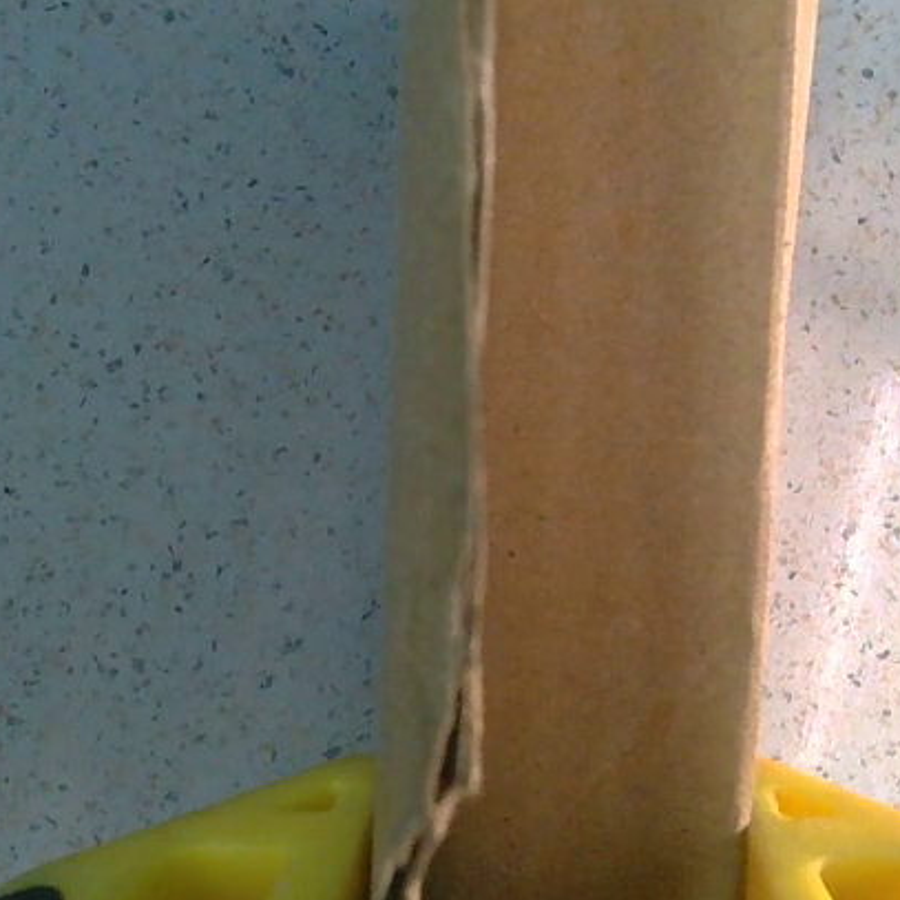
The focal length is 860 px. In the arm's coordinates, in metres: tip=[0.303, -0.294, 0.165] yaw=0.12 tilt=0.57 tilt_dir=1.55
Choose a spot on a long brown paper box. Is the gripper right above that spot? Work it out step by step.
Long brown paper box: at (607, 111)
Going straight down, the gripper lands at: (551, 808)
Offset right in the picture: about 0.003 m
Offset up in the picture: about 0.067 m
Picture right, in the arm's axes = (cos(yaw), sin(yaw)) = (cos(0.12), sin(0.12)) = (0.993, 0.120)
Picture up, in the arm's axes = (-sin(yaw), cos(yaw)) = (-0.120, 0.993)
Move = offset right * picture right + offset up * picture up = 0.003 * (0.993, 0.120) + 0.067 * (-0.120, 0.993) = (-0.005, 0.067) m
Goal = tip + move = (0.303, -0.294) + (-0.005, 0.067) = (0.298, -0.227) m
Length of the move = sqrt((-0.005)^2 + 0.067^2) = 0.067 m
Lined up (within 0.02 m)? 0.067 >= 0.02, so no
